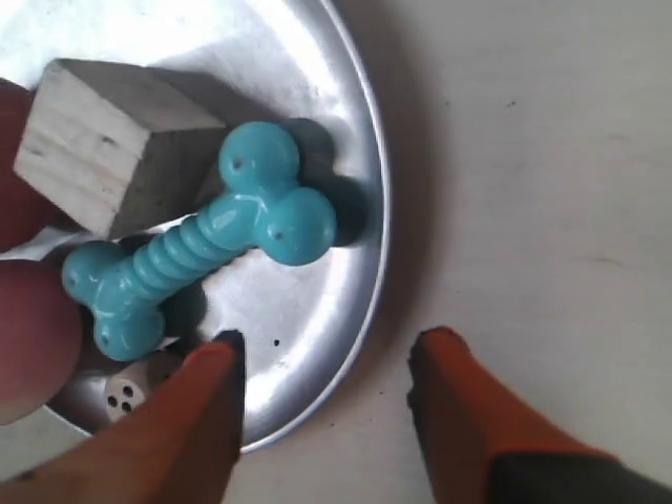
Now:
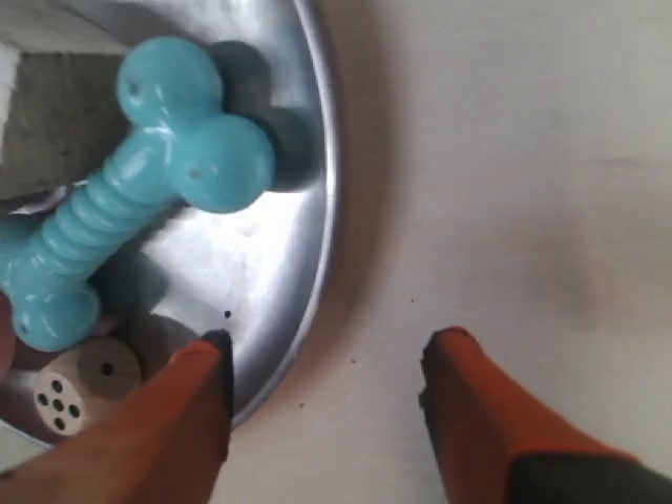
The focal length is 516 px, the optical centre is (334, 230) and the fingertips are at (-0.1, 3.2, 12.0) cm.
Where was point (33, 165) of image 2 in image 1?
[138, 213]
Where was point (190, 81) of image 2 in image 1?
[278, 159]
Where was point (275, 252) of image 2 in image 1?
[325, 295]
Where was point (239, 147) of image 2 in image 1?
[312, 214]
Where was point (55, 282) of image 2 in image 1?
[135, 304]
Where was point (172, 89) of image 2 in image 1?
[264, 165]
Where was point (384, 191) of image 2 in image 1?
[425, 242]
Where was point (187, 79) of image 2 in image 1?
[276, 157]
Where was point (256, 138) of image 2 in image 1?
[325, 205]
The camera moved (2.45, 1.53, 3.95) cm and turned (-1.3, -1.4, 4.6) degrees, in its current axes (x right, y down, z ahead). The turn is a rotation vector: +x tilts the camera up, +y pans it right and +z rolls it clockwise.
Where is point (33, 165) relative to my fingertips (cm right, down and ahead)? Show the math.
Same point in image 1: (138, 213)
Lens distortion: small
With the camera's turn undone = (138, 213) rotated by (1.3, 1.4, -4.6) degrees = (151, 217)
Parallax in x = 151 - 33 = 118 px
Pixels from centre = 151 - 334 = -183 px
Depth = (focal length * move right - pixels from centre * move ahead) / parallax = (516 * 2.45 - (-183) * 3.95) / 118 = (1264.2 - (-722.85)) / 118 = 1987.05 / 118 = 16.8 cm
Right of the camera = (x - centre x) * depth / focal length = (33 - 334) * 16.8 / 516 = -9.8 cm
Down from the camera = (y - centre y) * depth / focal length = (165 - 230) * 16.8 / 516 = -2.1 cm
Offset = (right, down, depth) - fingertips = (-9.8, -2.1, 16.8) - (-0.1, 3.2, 12.0) = (-9.7, -5.3, 4.8) cm
If I closed now, would that point be between the fingertips? no
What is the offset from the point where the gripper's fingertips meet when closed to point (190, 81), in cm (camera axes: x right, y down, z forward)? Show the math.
Same point in image 1: (278, 159)
Lens distortion: small
With the camera's turn undone = (278, 159) rotated by (1.3, 1.4, -4.6) degrees = (285, 151)
Parallax in x = 285 - 190 = 95 px
Pixels from centre = 285 - 334 = -49 px
Depth = (focal length * move right - pixels from centre * move ahead) / parallax = (516 * 2.45 - (-49) * 3.95) / 95 = (1264.2 - (-193.55)) / 95 = 1457.75 / 95 = 15.3 cm
Right of the camera = (x - centre x) * depth / focal length = (190 - 334) * 15.3 / 516 = -4.3 cm
Down from the camera = (y - centre y) * depth / focal length = (81 - 230) * 15.3 / 516 = -4.4 cm
Offset = (right, down, depth) - fingertips = (-4.3, -4.4, 15.3) - (-0.1, 3.2, 12.0) = (-4.2, -7.6, 3.3) cm
If I closed now, would that point be between the fingertips? no
